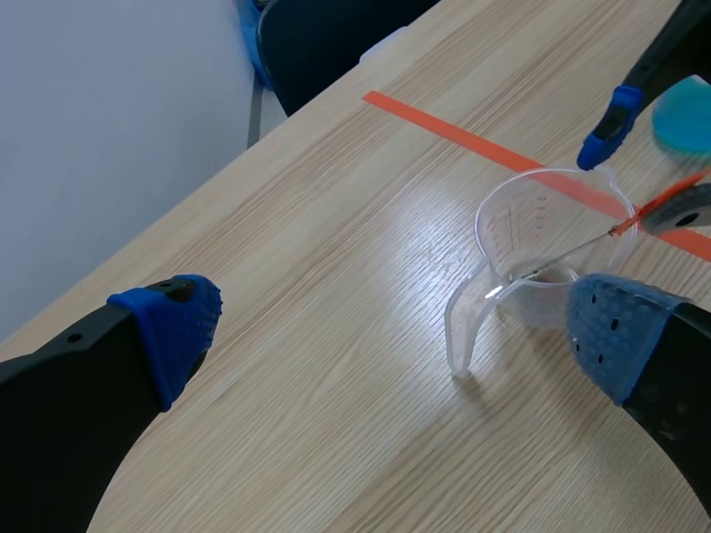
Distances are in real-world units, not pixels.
- the point at column 82, row 359 distance from the point at column 373, row 245: 34.5 centimeters
- depth reading for the point at column 523, row 356: 31.6 centimeters
- camera depth of the point at column 82, row 359: 7.2 centimeters
- the point at column 458, row 334 / the point at column 322, row 433 distance: 12.6 centimeters
- camera-to-point at column 170, row 30 distance: 124.4 centimeters
- nearer of the point at column 458, row 334 and the point at column 522, row 53: The point at column 458, row 334
